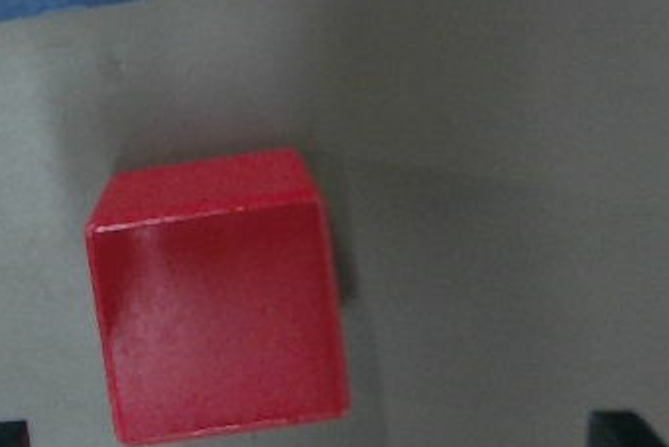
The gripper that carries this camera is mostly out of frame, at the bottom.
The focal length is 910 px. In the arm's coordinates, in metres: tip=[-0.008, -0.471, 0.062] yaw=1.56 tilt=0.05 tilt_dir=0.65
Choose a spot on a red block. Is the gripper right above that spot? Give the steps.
Red block: pixel (211, 253)
Going straight down, the gripper lands at: (289, 374)
Gap right in the picture ≈ -0.015 m
Gap up in the picture ≈ 0.026 m
Picture right, in the arm's axes = (cos(yaw), sin(yaw)) = (cos(1.56), sin(1.56)) = (0.011, 1.000)
Picture up, in the arm's axes = (-sin(yaw), cos(yaw)) = (-1.000, 0.011)
Move = gap right × picture right + gap up × picture up = -0.015 × (0.011, 1.000) + 0.026 × (-1.000, 0.011) = (-0.026, -0.015) m
Target = tip + move = (-0.008, -0.471) + (-0.026, -0.015) = (-0.034, -0.486) m
Length of the move = √((-0.026)² + (-0.015)²) = 0.030 m
Lined up (within 0.02 m)? 0.030 ≥ 0.02, so no
